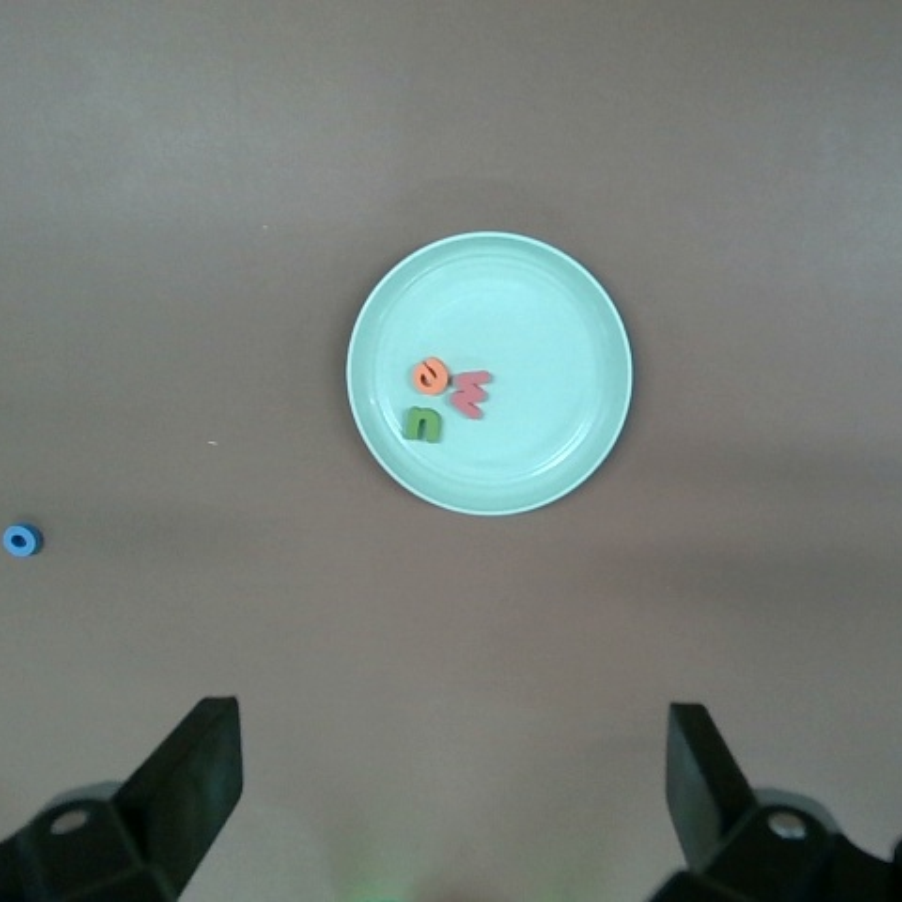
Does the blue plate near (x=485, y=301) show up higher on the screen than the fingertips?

yes

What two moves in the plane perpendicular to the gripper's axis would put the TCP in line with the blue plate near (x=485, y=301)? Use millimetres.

left: 2 mm; up: 126 mm

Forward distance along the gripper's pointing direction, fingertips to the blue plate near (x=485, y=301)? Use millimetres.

366 mm

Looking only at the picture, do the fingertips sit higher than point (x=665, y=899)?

yes

